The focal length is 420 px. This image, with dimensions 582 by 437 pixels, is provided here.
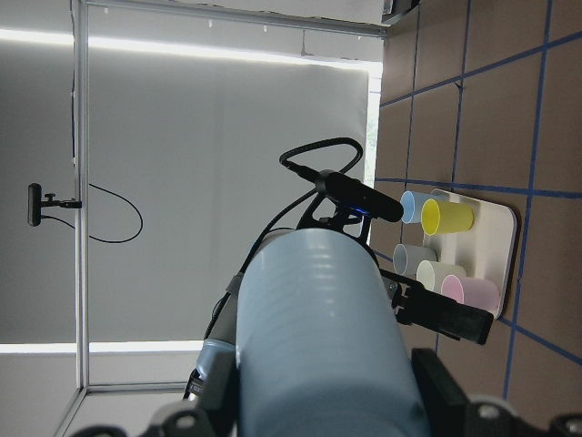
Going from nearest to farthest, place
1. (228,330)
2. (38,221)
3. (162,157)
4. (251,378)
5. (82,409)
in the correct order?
1. (251,378)
2. (228,330)
3. (38,221)
4. (82,409)
5. (162,157)

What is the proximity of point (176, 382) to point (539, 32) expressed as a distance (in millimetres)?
1426

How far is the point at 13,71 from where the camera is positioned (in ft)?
6.65

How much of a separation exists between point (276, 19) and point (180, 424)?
1.37 meters

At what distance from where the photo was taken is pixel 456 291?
31.87 inches

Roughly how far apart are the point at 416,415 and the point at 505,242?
739mm

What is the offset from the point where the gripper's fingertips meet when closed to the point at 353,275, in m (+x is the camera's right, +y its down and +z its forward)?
(0.013, -0.035, 0.011)

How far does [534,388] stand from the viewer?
2.284 ft

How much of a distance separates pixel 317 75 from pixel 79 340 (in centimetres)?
167.8

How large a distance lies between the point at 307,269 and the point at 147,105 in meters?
2.18

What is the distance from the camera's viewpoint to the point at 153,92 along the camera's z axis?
212.5cm

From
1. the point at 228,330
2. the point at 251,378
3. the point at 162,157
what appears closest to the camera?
the point at 251,378

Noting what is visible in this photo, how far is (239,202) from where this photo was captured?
229.1 centimetres

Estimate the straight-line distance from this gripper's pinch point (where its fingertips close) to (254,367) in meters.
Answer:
0.03

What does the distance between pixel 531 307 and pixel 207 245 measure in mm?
1809

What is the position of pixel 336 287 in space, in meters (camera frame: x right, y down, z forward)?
(0.016, 0.026, 0.160)

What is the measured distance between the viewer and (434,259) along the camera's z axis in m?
1.01

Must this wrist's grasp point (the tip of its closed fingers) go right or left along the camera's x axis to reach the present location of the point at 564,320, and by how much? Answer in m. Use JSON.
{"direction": "right", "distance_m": 0.402}

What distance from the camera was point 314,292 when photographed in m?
0.16

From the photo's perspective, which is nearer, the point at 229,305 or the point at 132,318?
the point at 229,305

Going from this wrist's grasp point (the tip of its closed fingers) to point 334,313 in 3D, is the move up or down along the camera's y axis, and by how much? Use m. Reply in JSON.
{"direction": "up", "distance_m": 0.025}

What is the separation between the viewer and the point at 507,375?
29.95 inches

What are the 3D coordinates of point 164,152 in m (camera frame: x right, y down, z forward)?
(-0.664, -0.341, 2.184)

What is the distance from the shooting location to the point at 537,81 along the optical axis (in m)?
0.71

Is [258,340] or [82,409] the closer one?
[258,340]

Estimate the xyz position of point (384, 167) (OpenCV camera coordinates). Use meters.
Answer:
(0.290, -0.161, 1.345)
